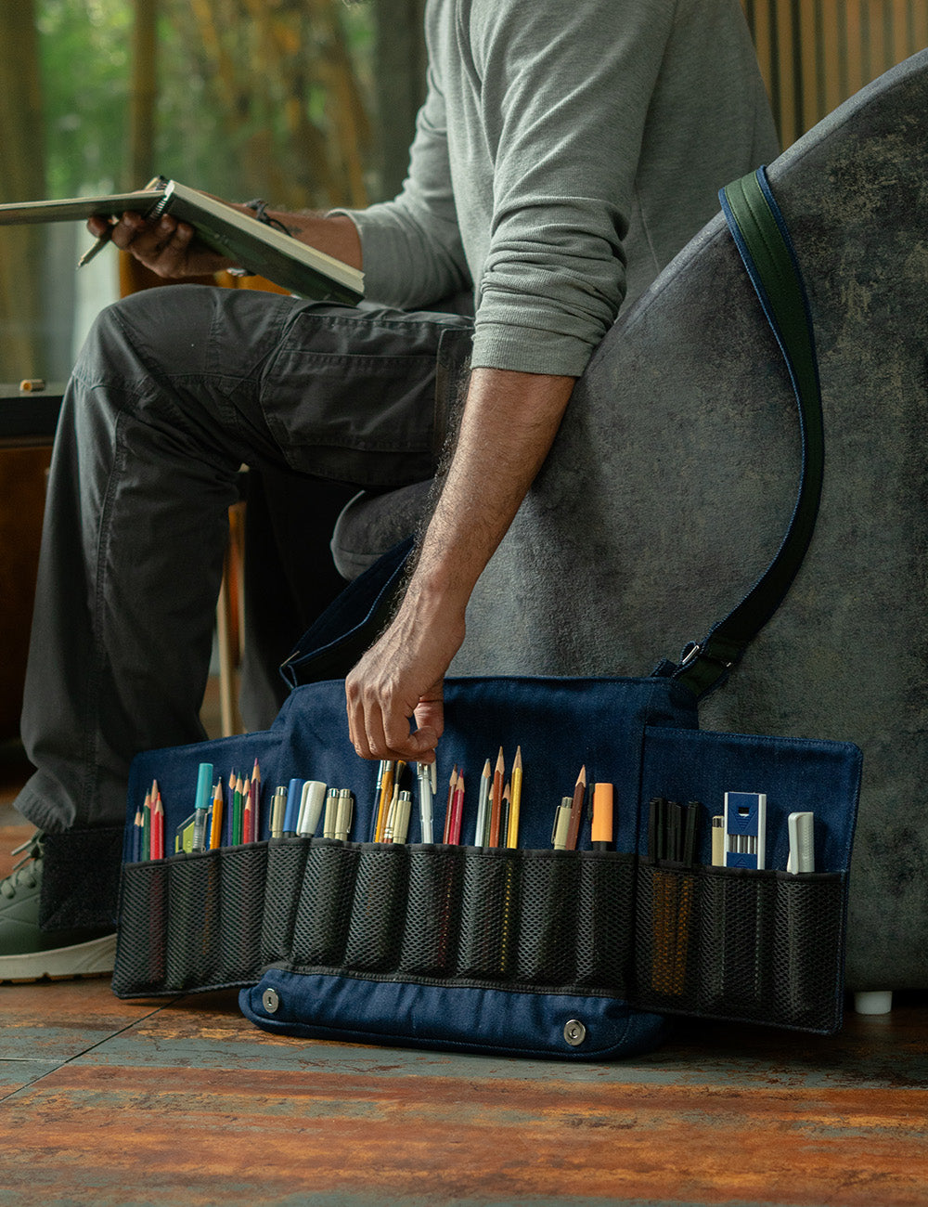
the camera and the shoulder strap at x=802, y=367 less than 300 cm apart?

Yes.

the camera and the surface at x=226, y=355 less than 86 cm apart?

No.

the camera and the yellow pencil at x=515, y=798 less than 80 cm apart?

No.

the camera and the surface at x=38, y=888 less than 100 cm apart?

No.

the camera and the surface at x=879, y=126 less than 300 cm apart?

Yes.

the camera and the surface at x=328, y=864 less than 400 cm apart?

Yes.

